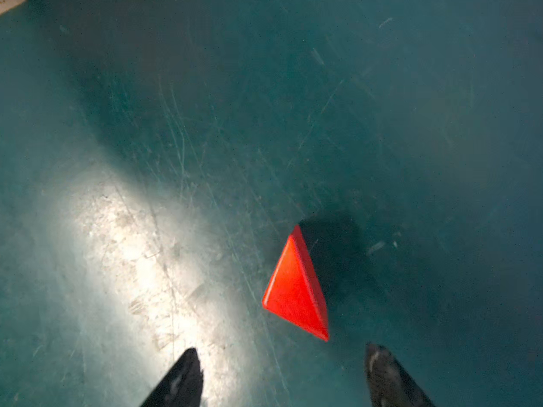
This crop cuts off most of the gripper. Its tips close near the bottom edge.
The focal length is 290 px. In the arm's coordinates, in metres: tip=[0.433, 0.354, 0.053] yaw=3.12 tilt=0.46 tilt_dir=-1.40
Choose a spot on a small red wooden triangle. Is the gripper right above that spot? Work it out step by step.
Small red wooden triangle: pixel (296, 291)
Spot straight below the gripper: (296, 332)
Gap right in the picture ≈ 0.000 m
Gap up in the picture ≈ 0.024 m
Picture right, in the arm's axes = (cos(yaw), sin(yaw)) = (cos(3.12), sin(3.12)) = (-1.000, 0.022)
Picture up, in the arm's axes = (-sin(yaw), cos(yaw)) = (-0.022, -1.000)
Move = gap right × picture right + gap up × picture up = 0.000 × (-1.000, 0.022) + 0.024 × (-0.022, -1.000) = (-0.001, -0.024) m
New position = tip + move = (0.433, 0.354) + (-0.001, -0.024) = (0.432, 0.330) m
Distance to move = √((-0.001)² + (-0.024)²) = 0.024 m
Lined up (within 0.02 m)? 0.024 ≥ 0.02, so no
